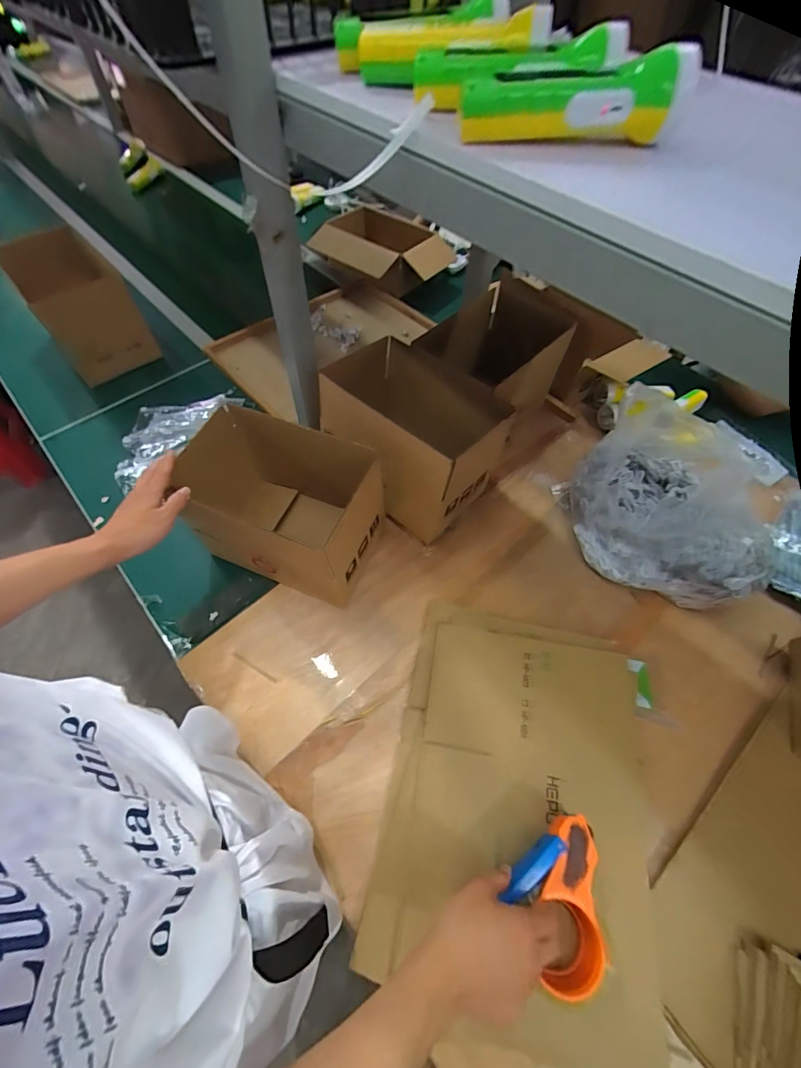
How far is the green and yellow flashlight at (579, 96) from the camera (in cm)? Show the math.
Edges: (458, 122), (696, 84)
Real span ≈ 18.8 cm
Apparent span = √((696 - 458)² + (122 - 84)²) = 241 px
Focal length ≈ 420 px
Distance = focal length × real span / apparent span = 420 × 18.8 / 241 = 32.8 cm
